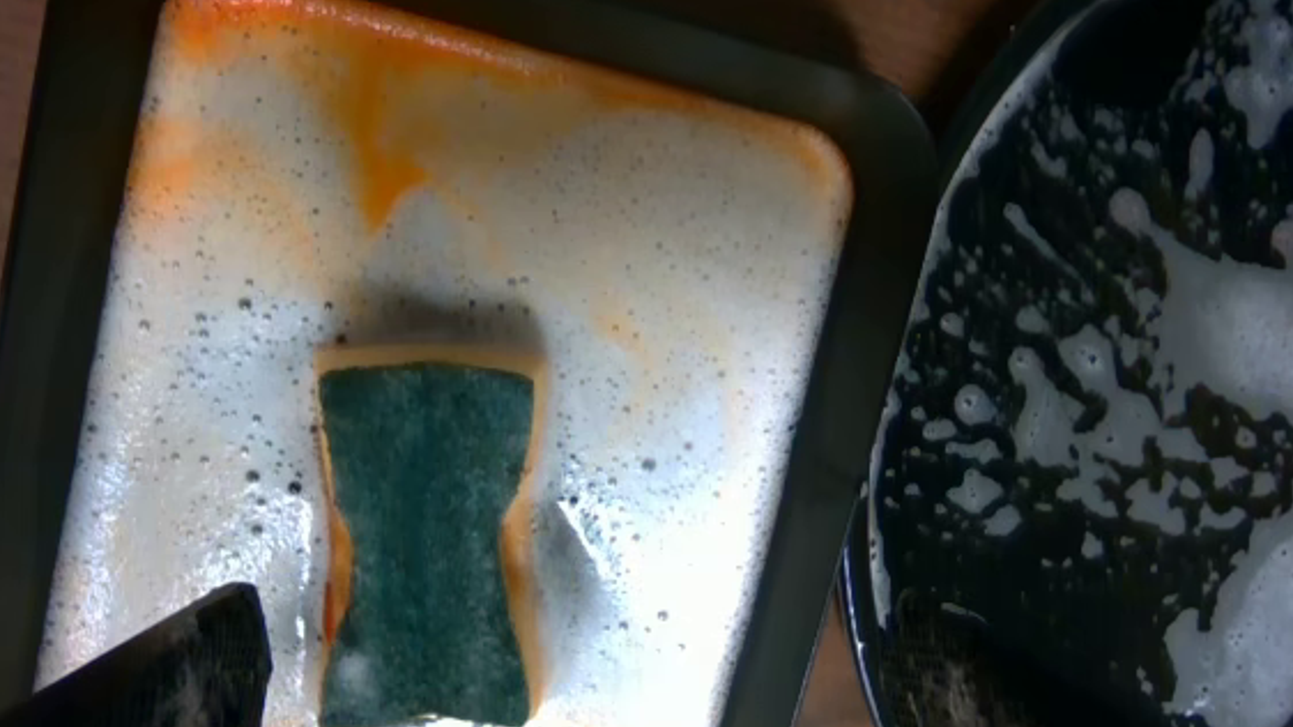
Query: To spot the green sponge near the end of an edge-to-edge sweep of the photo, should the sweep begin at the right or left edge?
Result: right
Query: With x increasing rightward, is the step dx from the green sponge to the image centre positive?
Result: yes
